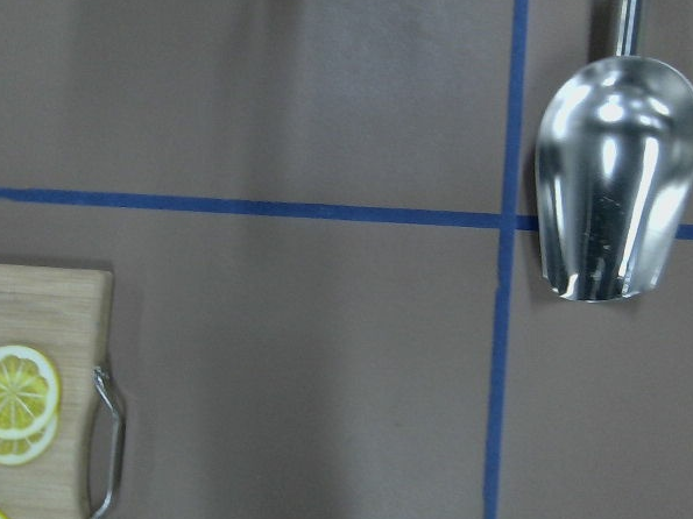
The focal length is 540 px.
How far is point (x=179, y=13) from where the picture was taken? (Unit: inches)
14.7 inches
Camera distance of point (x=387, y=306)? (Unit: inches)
14.1 inches
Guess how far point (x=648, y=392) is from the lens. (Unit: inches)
13.7 inches
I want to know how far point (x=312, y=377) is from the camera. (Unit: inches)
14.0 inches
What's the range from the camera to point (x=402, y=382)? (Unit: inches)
13.9 inches
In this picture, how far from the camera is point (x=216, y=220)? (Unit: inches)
14.3 inches
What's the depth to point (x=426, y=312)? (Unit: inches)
14.0 inches
